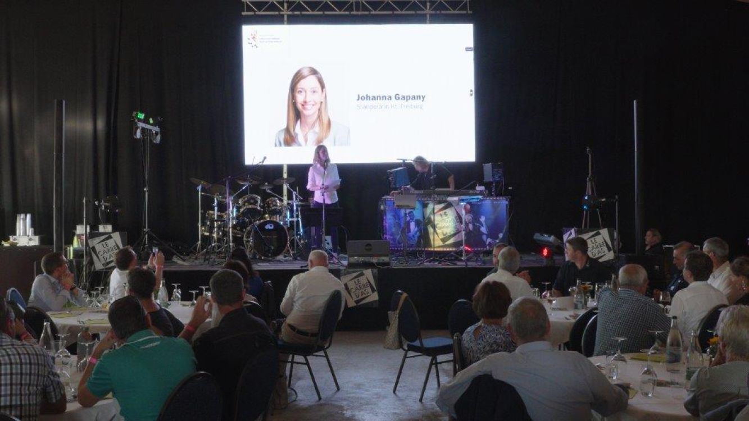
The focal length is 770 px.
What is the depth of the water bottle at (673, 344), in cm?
402.3
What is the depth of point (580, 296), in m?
6.41
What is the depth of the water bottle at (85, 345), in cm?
409.0
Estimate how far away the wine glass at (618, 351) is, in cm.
409.4
